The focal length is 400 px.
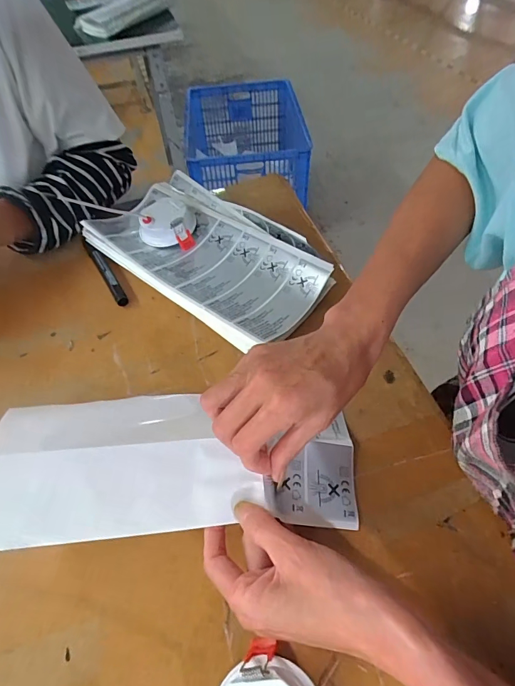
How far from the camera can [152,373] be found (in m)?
0.406

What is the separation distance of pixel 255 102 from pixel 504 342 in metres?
2.220

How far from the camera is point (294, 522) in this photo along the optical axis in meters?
0.291

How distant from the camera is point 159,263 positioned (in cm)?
46.8

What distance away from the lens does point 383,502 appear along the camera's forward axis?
0.316 m

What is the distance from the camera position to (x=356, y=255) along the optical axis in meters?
1.844

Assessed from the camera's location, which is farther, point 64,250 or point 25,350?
point 64,250

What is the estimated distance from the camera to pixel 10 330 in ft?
1.459

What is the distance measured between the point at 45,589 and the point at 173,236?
0.370 meters

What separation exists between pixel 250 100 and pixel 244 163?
2.372 feet

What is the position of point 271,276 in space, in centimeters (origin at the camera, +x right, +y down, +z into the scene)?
(1.6, -7.5, 44.7)

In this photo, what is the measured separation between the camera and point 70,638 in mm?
273

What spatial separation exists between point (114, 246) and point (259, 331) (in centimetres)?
22.2

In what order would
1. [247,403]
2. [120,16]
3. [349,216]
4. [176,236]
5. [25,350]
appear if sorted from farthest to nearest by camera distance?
[349,216], [120,16], [176,236], [25,350], [247,403]

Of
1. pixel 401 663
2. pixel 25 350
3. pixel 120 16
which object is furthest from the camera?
pixel 120 16

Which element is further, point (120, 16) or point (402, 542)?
point (120, 16)

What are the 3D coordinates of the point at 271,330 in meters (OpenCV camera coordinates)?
(0.014, -0.012, 0.399)

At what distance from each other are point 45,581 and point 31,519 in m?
0.055

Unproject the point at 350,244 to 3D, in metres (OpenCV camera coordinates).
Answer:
(0.428, -0.454, 1.823)

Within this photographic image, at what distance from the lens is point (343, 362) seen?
277mm

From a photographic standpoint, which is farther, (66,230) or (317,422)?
(66,230)

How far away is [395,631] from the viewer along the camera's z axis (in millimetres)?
204

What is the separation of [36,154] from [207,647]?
580 mm
